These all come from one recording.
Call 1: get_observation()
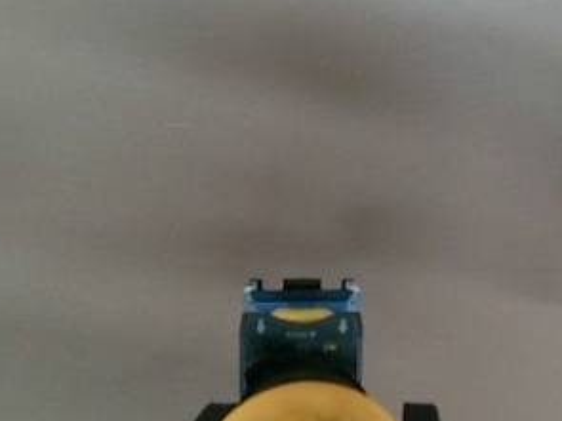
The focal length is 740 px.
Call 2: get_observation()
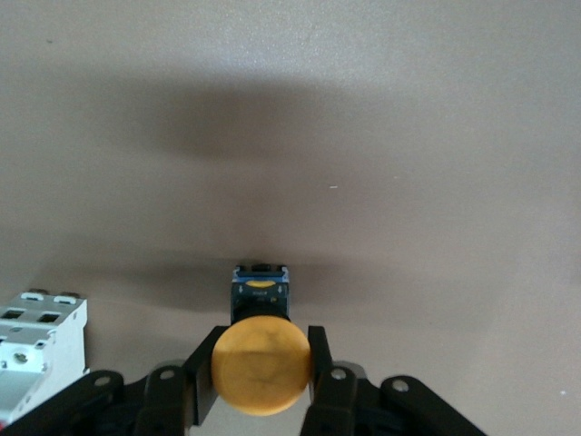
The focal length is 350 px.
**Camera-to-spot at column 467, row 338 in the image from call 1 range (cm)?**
Somewhere near 34.8 cm.

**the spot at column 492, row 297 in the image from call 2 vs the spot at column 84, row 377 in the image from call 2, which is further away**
The spot at column 492, row 297 in the image from call 2 is farther.

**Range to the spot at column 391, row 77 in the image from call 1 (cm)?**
Depth: 31.1 cm.

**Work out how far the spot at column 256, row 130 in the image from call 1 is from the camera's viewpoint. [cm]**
32.2 cm, roughly.

